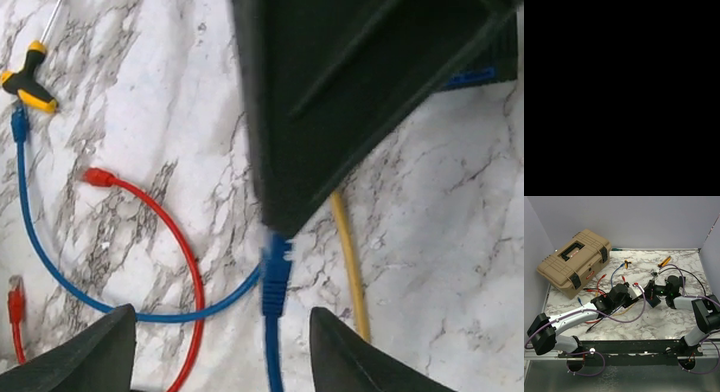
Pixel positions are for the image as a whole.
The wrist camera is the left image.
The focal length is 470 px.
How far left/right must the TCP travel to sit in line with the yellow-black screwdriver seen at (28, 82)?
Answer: 19.1 cm to the left to line up with the yellow-black screwdriver seen at (28, 82).
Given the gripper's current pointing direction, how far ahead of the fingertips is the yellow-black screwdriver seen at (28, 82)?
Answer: 31.6 cm more.
